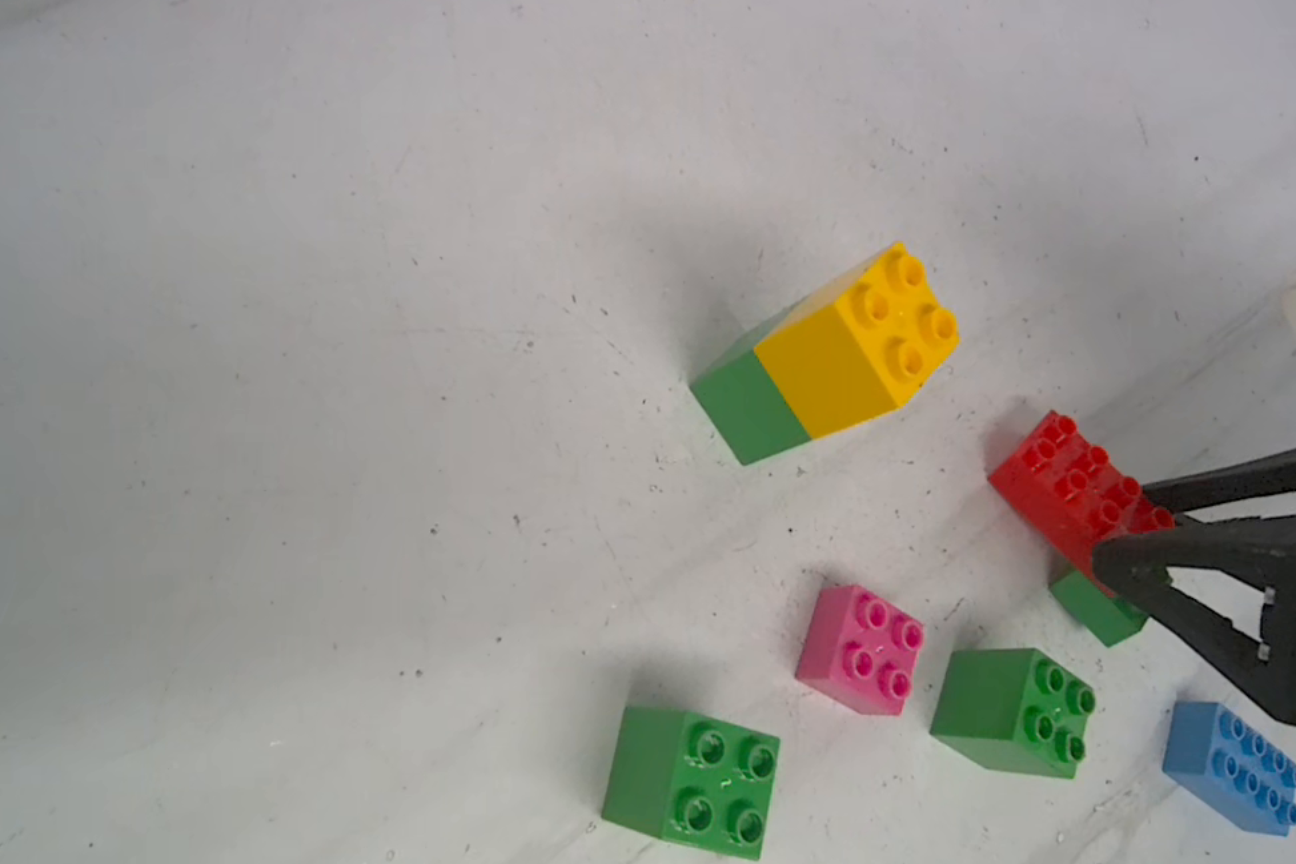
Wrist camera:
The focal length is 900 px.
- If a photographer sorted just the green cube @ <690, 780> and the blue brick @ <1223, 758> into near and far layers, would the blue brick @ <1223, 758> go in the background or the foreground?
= the background
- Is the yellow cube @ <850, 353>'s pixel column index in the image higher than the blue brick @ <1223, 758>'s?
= no
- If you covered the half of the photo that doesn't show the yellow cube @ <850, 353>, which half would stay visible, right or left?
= right
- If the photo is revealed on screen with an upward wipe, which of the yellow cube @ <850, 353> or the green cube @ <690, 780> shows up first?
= the green cube
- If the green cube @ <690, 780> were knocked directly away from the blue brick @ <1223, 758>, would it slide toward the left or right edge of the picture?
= left
